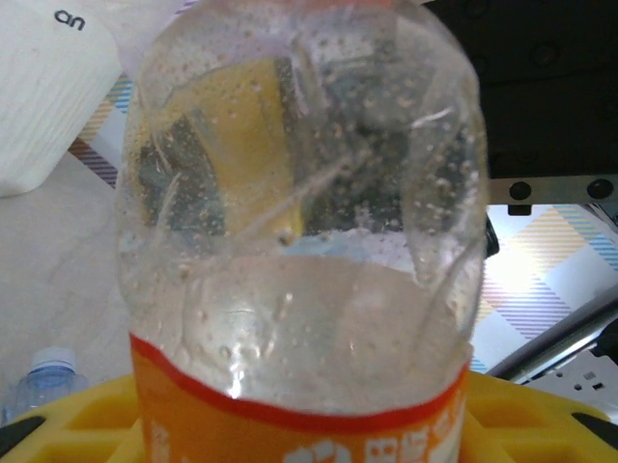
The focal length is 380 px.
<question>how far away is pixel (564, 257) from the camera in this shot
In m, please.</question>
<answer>0.500 m</answer>
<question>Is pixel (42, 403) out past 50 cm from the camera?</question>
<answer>nope</answer>
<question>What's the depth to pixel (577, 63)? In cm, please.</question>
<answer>9.4 cm</answer>
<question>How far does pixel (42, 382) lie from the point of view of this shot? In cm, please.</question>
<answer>29.0 cm</answer>
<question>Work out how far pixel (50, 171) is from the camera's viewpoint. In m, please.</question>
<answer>0.469 m</answer>
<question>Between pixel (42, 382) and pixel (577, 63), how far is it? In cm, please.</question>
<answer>37.0 cm</answer>
